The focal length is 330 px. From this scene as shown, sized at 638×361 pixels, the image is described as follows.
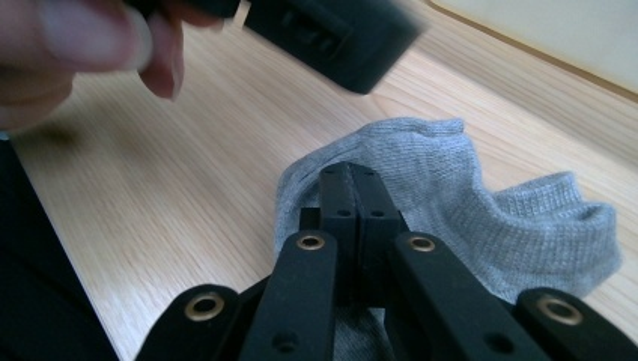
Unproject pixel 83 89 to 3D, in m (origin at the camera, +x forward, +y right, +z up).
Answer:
(0.163, -0.118, 0.046)

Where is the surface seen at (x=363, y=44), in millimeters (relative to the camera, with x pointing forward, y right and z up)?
(80, 11, 33)

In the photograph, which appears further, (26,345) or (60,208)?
(26,345)

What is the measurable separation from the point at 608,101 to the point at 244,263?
177 mm

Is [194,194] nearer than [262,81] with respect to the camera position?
Yes

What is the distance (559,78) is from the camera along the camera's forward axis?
161mm

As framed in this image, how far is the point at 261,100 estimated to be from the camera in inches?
6.20

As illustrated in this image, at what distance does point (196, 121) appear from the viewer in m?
0.150

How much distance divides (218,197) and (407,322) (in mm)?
86

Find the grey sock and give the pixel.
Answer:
[482, 218]

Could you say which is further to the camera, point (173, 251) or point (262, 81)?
point (262, 81)

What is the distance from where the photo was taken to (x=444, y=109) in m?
0.151

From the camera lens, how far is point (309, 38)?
0.080 metres

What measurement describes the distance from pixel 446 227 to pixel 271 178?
68mm

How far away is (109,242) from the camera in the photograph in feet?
0.383

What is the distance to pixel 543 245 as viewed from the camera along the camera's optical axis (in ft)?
0.272

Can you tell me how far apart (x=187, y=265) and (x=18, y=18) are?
0.258 feet

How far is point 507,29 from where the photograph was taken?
0.565 ft
